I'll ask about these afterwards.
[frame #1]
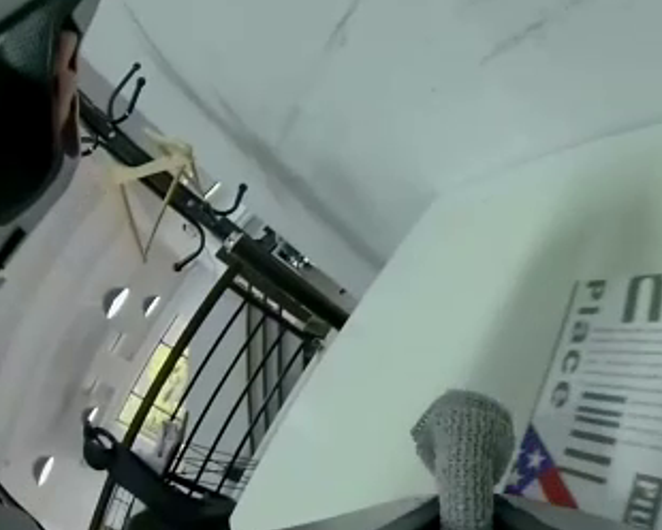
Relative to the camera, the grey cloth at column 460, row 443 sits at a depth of 0.08 m.
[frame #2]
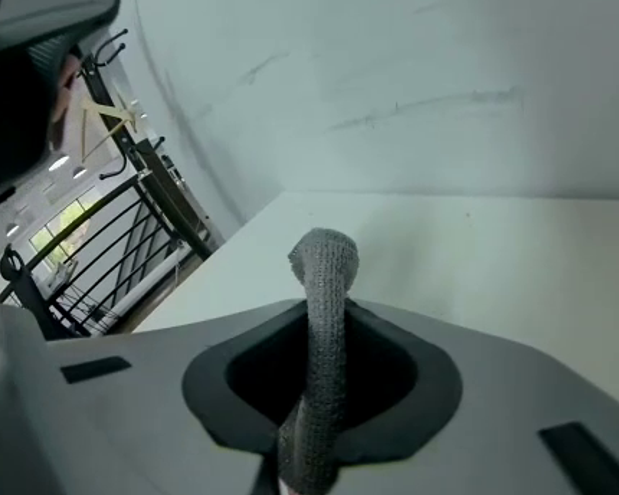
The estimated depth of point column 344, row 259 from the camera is 0.10 m.
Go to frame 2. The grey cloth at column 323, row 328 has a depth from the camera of 0.10 m.
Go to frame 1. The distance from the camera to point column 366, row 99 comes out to 0.49 m.
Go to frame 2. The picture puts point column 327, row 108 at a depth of 0.30 m.
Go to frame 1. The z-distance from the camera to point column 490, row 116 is 0.36 m.
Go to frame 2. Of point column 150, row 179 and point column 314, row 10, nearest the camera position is point column 314, row 10.
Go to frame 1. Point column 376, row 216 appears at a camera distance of 0.75 m.
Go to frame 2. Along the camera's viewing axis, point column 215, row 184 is 0.83 m out.
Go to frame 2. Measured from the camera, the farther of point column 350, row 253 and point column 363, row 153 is point column 363, row 153.
